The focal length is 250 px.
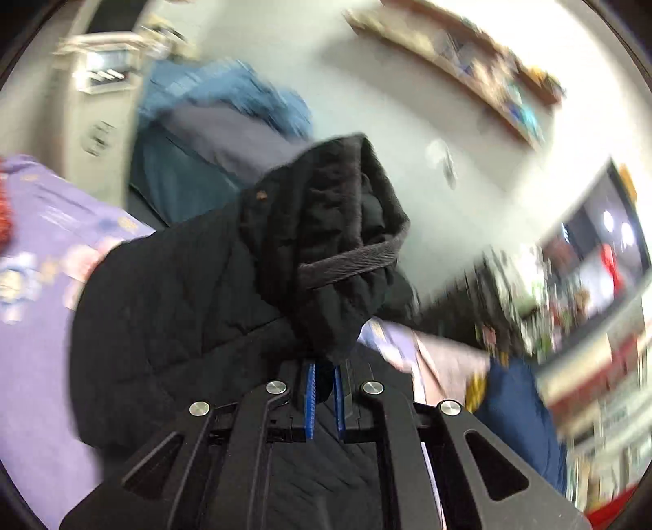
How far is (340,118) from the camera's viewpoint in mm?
1247

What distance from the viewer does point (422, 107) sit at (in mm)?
1036

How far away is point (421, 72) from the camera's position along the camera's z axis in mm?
935

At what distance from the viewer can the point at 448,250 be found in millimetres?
1317

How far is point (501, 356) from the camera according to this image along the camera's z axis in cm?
78.8

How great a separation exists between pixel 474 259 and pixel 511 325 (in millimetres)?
581

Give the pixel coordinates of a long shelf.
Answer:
[457, 73]

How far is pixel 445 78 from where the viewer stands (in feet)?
2.937

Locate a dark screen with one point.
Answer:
(599,241)

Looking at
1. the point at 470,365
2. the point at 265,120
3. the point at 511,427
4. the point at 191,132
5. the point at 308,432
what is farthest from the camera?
the point at 265,120

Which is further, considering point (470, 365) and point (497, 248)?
point (497, 248)

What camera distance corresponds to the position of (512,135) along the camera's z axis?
878 millimetres

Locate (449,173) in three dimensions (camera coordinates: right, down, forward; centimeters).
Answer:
(66.1, -54.0, 114.4)

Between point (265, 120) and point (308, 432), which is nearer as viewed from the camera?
point (308, 432)

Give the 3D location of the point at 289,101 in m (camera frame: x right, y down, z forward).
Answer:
(-0.206, -0.969, 1.152)

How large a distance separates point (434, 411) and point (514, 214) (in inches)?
57.52

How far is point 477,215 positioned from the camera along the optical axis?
1167mm

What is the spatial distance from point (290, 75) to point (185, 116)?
784 millimetres

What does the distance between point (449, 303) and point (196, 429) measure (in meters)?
1.282
